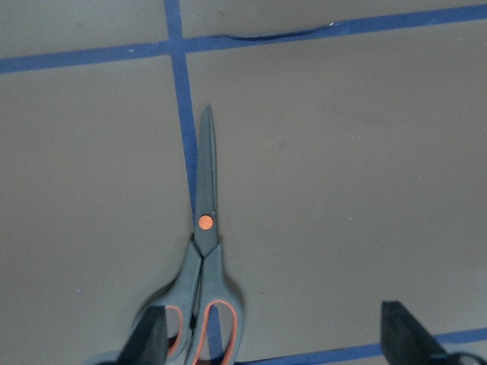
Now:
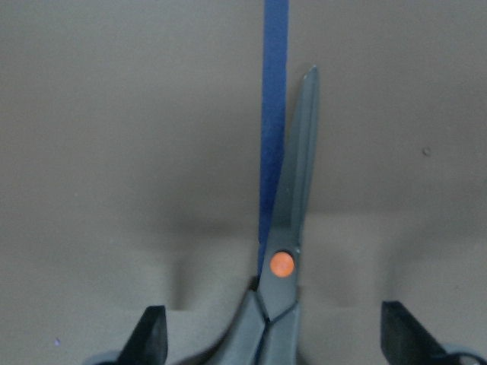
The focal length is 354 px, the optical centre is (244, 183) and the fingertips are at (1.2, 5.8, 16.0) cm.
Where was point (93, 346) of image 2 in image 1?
[102, 289]
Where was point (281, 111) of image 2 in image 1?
[193, 133]
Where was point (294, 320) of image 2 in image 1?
[218, 253]
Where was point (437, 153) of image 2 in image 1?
[289, 144]
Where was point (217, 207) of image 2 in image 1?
[163, 194]
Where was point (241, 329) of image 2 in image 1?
[188, 264]
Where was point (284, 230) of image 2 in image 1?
[204, 202]
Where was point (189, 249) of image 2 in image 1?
[151, 221]
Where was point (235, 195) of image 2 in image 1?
[173, 185]
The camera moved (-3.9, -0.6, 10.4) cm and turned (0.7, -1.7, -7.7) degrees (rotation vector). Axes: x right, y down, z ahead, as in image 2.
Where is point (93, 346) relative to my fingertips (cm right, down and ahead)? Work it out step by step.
In image 1: (102, 289)
Lens distortion: small
Corrected for the turn = (102, 289) rotated by (-0.7, 1.7, 7.7) degrees = (101, 273)
Parallax in y = 273 - 346 = -73 px
Pixels from centre = 273 - 183 = 90 px
Depth = (focal length * move down - pixels from centre * move ahead) / parallax = (354 * (-0.6) - 90 * 10.4) / (-73) = (-212.4 - 936) / (-73) = -1148.4 / (-73) = 15.7 cm
Right of the camera = (x - centre x) * depth / focal length = (93 - 244) * 15.7 / 354 = -6.7 cm
Down from the camera = (y - centre y) * depth / focal length = (346 - 183) * 15.7 / 354 = 7.2 cm
From the fingertips = (right, down, depth) - fingertips = (-6.7, 7.2, 15.7) - (1.2, 5.8, 16.0) = (-7.9, 1.4, -0.3) cm
If I closed now, would that point be between the fingertips? no
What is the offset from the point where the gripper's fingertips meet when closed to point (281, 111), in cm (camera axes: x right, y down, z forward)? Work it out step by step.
In image 1: (193, 133)
Lens distortion: small
Corrected for the turn = (193, 133) rotated by (-0.7, 1.7, 7.7) degrees = (211, 132)
Parallax in x = 211 - 281 = -70 px
Pixels from centre = 211 - 244 = -33 px
Depth = (focal length * move right - pixels from centre * move ahead) / parallax = (354 * (-3.9) - (-33) * 10.4) / (-70) = (-1380.6 - (-343.2)) / (-70) = -1037.4 / (-70) = 14.8 cm
Right of the camera = (x - centre x) * depth / focal length = (281 - 244) * 14.8 / 354 = 1.5 cm
Down from the camera = (y - centre y) * depth / focal length = (111 - 183) * 14.8 / 354 = -3.0 cm
From the fingertips = (right, down, depth) - fingertips = (1.5, -3.0, 14.8) - (1.2, 5.8, 16.0) = (0.3, -8.8, -1.2) cm
If I closed now, would that point be between the fingertips? no
